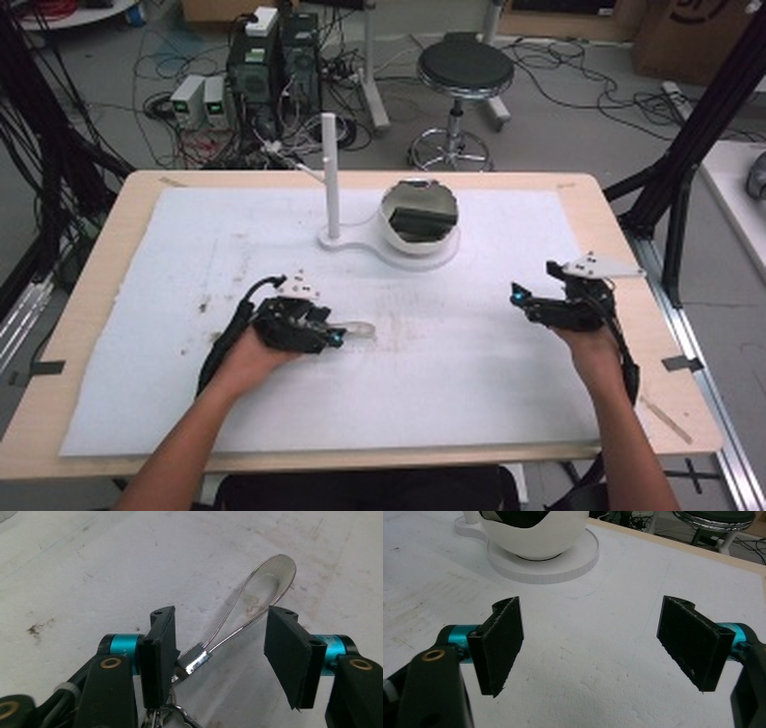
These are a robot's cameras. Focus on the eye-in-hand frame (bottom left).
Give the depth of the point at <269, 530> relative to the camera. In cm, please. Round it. roughly 17 cm
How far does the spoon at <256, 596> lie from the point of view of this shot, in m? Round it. roughly 0.14 m
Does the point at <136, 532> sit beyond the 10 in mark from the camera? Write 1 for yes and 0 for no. 0
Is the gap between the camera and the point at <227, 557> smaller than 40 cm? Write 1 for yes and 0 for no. 1
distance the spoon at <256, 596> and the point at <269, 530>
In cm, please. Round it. roughly 6 cm
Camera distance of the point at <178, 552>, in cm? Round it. roughly 15 cm
